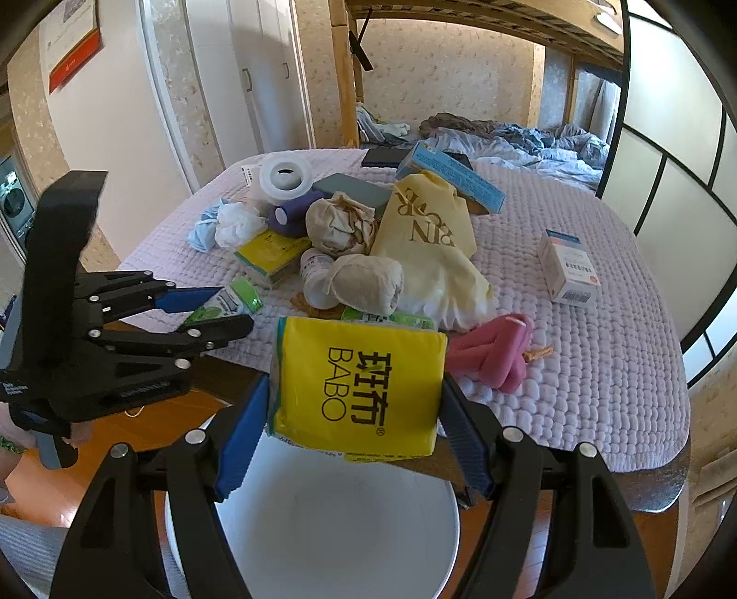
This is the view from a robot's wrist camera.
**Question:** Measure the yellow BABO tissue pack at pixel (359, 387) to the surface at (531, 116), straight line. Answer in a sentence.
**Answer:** As the crow flies, the yellow BABO tissue pack at pixel (359, 387) to the surface at (531, 116) is 3064mm.

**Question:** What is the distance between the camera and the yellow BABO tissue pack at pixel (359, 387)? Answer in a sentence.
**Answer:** The range from the camera to the yellow BABO tissue pack at pixel (359, 387) is 104mm.

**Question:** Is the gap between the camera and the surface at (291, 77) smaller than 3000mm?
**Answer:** yes

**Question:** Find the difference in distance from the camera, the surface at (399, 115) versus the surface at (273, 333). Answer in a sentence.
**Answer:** The distance from the camera to the surface at (399, 115) exceeds that to the surface at (273, 333) by 1956mm.

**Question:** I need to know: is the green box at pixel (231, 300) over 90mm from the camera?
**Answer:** yes

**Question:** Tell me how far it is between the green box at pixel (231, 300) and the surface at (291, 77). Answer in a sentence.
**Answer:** In the real scene, the green box at pixel (231, 300) and the surface at (291, 77) are separated by 2233mm, point to point.

